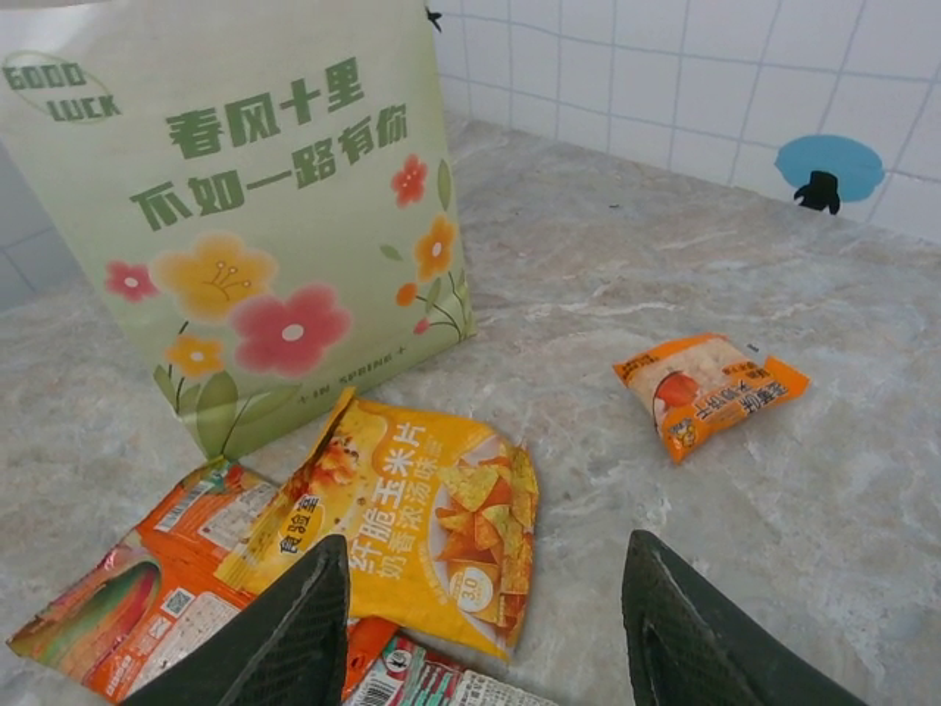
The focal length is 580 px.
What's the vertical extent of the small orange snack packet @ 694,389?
Around 2.6 centimeters
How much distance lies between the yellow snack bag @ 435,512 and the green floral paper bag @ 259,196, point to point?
Around 17.8 centimeters
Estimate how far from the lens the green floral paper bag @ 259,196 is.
Around 25.9 centimeters
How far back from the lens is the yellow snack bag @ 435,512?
Around 30.3 centimeters
